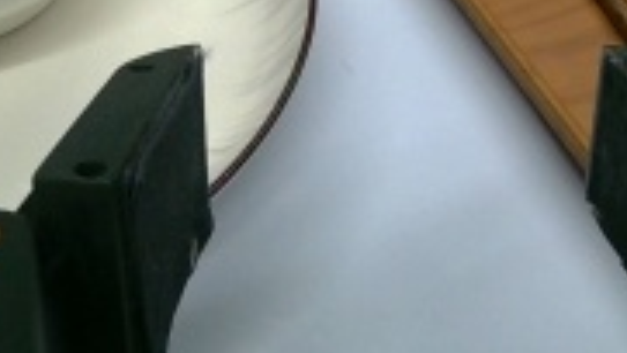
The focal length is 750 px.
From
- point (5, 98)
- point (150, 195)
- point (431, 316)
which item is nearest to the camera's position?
point (150, 195)

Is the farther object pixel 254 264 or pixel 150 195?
pixel 254 264

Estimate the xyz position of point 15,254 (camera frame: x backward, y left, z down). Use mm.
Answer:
(-71, 27, 7)

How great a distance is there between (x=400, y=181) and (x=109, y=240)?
119mm

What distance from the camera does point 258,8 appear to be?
0.197 metres

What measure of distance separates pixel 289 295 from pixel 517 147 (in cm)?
7.0

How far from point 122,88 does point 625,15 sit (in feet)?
0.542

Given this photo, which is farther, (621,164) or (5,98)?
(5,98)

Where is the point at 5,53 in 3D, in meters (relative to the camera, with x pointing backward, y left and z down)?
(-0.200, 0.081, -0.033)

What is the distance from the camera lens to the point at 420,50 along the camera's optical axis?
209 mm

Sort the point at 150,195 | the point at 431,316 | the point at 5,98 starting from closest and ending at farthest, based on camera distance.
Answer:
the point at 150,195 → the point at 431,316 → the point at 5,98

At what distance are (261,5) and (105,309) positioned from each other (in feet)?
0.434

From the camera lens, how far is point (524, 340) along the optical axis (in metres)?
0.165

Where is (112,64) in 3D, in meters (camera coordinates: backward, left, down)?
(-0.198, 0.052, -0.030)

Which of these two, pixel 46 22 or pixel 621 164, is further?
pixel 46 22

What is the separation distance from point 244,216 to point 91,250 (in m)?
0.105

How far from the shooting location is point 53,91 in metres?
0.193

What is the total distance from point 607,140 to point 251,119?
0.087 meters

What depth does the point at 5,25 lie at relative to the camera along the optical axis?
19.1 cm

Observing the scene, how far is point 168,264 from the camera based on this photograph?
0.289 ft

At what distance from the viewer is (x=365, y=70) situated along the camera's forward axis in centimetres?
20.5

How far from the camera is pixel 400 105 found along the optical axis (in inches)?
7.83

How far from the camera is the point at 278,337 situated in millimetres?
166
